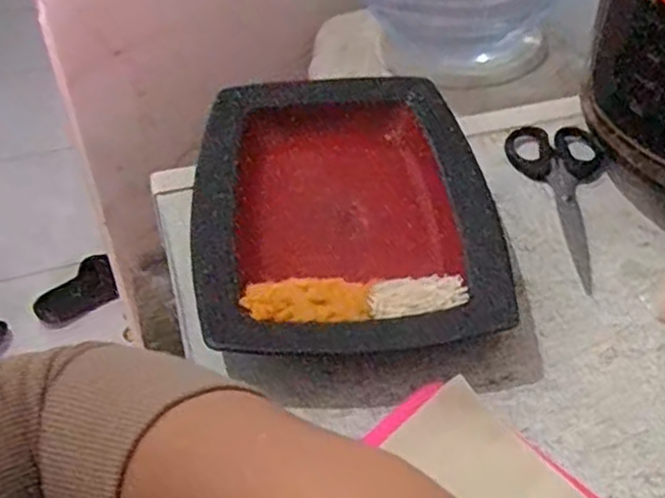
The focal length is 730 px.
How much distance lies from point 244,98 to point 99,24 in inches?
16.83

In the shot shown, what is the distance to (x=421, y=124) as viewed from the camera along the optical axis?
0.501 metres

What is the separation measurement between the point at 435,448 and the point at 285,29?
0.692 m

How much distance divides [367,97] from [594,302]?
20.9 cm

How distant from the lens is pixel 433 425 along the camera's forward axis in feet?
1.078

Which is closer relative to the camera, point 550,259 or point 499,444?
point 499,444

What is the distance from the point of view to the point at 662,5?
36.9cm

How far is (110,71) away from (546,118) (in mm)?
570

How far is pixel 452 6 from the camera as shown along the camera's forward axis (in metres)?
0.702

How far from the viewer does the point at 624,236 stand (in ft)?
1.443

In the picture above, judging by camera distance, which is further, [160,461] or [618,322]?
[618,322]

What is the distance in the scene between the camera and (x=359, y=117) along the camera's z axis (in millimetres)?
498

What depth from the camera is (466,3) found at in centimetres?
70.0

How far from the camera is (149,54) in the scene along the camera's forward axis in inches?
34.63

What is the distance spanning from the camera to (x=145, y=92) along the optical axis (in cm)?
91.7

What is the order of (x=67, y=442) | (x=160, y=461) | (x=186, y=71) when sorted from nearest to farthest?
1. (x=160, y=461)
2. (x=67, y=442)
3. (x=186, y=71)

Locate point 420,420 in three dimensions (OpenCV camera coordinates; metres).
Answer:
(0.040, 0.077, 0.330)

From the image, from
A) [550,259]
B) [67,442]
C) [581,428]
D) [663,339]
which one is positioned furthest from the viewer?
[550,259]

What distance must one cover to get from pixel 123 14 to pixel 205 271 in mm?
551

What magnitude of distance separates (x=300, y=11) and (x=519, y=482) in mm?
713

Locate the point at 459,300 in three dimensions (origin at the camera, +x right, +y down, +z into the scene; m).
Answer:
(0.065, 0.027, 0.374)

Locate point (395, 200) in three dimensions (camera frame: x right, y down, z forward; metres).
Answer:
(0.040, -0.030, 0.460)

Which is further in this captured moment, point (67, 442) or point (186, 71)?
point (186, 71)
